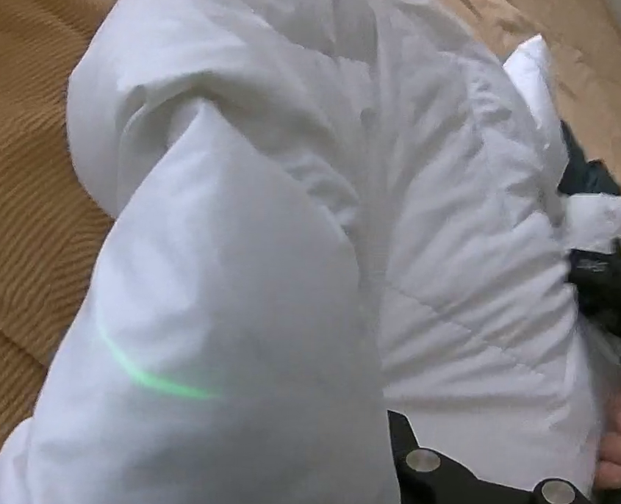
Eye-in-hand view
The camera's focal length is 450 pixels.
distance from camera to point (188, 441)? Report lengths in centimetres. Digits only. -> 5.1
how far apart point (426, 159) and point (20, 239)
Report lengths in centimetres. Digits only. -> 16.7
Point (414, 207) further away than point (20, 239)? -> Yes.
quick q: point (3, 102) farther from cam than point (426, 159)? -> No.
